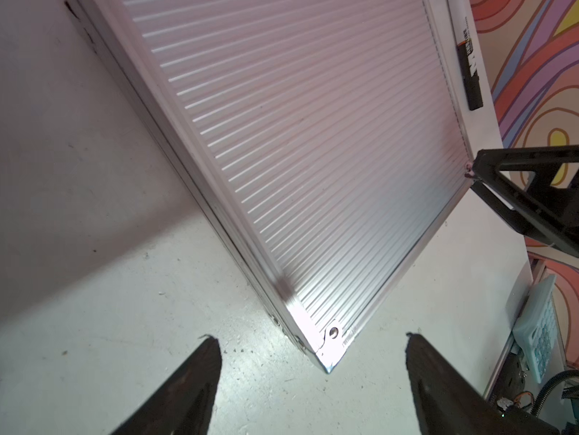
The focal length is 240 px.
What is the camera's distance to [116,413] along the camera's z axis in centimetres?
13.9

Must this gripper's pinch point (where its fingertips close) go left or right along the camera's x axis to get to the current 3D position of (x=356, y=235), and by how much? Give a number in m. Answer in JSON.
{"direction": "right", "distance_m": 0.029}

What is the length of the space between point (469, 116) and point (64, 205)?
0.422 metres

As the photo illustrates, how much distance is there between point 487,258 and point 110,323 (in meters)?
0.439

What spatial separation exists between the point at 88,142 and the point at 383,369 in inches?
11.11

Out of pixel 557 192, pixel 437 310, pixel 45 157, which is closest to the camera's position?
pixel 45 157

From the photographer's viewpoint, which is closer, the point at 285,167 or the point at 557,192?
the point at 285,167

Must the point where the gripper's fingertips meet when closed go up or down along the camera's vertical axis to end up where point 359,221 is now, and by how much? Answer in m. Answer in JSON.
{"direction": "up", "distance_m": 0.047}

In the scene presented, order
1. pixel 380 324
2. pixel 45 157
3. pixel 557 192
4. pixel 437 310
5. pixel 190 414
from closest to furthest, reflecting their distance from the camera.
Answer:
1. pixel 190 414
2. pixel 45 157
3. pixel 557 192
4. pixel 380 324
5. pixel 437 310

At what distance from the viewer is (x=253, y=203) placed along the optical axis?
4.14 inches

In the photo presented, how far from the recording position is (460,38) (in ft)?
0.966

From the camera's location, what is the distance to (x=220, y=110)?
97 millimetres

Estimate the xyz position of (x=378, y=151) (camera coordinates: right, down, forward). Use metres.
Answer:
(0.053, -0.037, 0.139)

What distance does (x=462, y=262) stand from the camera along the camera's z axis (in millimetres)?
306

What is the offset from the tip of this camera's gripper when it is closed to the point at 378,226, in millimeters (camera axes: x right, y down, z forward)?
(44, -44, 42)

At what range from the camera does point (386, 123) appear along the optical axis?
14.2cm

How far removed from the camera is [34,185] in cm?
12.4

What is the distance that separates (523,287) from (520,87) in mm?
321

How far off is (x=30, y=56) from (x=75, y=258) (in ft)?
0.298

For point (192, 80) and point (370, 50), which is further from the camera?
point (370, 50)

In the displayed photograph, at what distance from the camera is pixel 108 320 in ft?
0.449

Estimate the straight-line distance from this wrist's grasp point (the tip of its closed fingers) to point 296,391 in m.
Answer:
0.122

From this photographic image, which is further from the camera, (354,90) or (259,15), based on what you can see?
(354,90)

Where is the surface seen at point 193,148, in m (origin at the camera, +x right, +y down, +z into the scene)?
(-0.035, -0.024, 0.092)

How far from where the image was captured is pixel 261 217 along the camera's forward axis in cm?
10.7

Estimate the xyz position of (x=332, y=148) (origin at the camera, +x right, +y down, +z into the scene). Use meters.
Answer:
(0.023, -0.033, 0.123)

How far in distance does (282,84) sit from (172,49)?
1.72 inches
